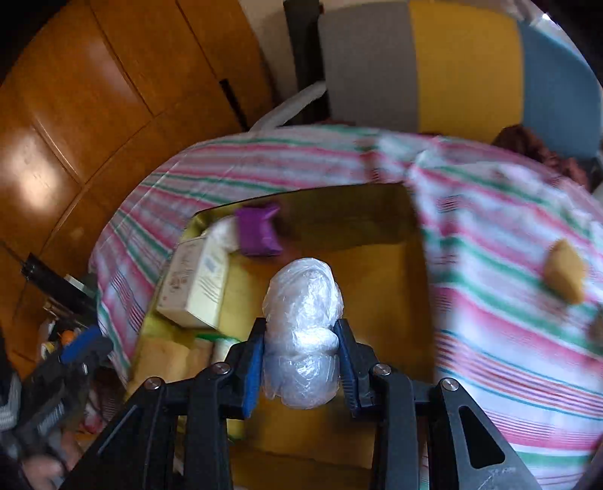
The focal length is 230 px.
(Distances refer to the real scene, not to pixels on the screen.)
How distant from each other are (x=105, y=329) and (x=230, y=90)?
44.61 inches

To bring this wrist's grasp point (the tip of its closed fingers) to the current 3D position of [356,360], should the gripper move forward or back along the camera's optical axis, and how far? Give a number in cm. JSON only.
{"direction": "back", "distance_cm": 4.4}

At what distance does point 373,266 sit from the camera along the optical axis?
224 millimetres

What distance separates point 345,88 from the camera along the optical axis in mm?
694

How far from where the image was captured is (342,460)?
135 mm

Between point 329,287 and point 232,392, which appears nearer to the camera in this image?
point 232,392

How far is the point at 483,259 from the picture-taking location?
7.34 inches

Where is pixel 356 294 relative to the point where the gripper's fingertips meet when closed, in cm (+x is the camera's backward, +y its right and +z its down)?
(-8.4, 5.2, -0.7)

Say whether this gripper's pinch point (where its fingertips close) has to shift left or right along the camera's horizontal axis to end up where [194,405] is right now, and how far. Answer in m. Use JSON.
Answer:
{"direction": "left", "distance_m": 0.035}

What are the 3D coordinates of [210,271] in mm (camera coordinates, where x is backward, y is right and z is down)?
(-243, -99, 9)

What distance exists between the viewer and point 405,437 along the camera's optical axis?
0.150 feet

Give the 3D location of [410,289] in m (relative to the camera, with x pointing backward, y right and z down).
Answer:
(-0.196, 0.102, 0.024)

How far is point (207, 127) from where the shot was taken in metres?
0.891

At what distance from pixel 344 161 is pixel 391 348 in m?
0.281

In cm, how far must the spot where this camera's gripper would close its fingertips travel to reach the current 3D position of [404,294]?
11.7

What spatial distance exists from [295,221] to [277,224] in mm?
23

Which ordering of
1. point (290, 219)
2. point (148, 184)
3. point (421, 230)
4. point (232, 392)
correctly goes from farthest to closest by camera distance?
point (148, 184) > point (290, 219) > point (421, 230) > point (232, 392)

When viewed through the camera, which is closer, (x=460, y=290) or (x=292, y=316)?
(x=292, y=316)

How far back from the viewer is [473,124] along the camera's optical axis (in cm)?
49.7

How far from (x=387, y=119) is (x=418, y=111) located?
0.436 ft

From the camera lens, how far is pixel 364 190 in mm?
223

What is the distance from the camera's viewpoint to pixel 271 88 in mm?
1069

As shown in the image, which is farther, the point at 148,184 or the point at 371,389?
the point at 148,184

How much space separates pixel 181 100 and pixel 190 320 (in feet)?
3.279

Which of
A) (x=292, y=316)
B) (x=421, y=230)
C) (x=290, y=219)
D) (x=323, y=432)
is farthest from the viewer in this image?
(x=290, y=219)

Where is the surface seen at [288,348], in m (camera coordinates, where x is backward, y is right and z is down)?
(-0.096, -0.005, 0.037)

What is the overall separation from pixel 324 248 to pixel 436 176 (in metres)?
0.192
